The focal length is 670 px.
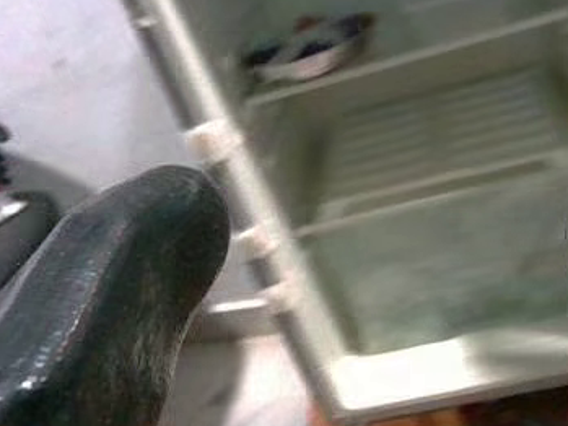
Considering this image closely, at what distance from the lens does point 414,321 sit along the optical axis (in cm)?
89.2

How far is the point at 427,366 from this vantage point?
34.54 inches

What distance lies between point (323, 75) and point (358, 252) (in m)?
0.238

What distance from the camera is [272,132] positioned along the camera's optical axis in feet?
2.698

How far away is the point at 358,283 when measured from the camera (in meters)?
0.865

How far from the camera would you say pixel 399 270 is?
848mm

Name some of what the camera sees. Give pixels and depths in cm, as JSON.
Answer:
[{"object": "small dish", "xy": [306, 52], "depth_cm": 72.2}]

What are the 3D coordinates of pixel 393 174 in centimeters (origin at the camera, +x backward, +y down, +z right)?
(-82.2, -4.8, 13.7)

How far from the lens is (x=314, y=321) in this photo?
84.2 centimetres

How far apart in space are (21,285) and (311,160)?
2.851 ft

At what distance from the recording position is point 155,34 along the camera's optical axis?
62.6cm

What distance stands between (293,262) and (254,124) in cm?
17.3

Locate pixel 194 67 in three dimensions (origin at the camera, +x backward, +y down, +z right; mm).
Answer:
(-657, -144, -88)

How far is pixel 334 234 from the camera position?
82.5 cm

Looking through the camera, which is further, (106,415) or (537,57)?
(537,57)

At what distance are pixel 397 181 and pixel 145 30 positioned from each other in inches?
13.75

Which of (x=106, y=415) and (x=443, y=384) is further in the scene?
(x=443, y=384)

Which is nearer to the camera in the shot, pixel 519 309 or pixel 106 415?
pixel 106 415
